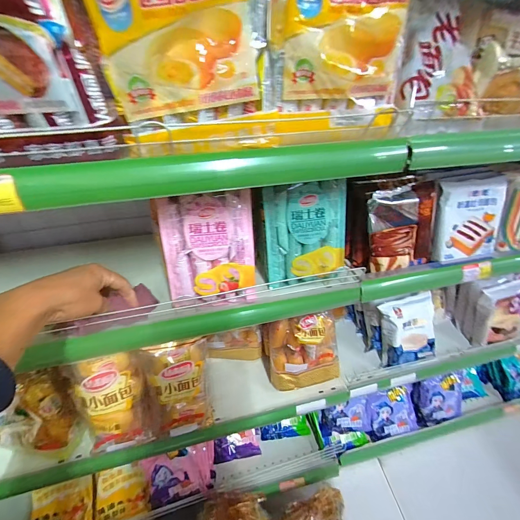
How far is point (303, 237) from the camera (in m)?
0.443
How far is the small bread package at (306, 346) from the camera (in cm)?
59.5
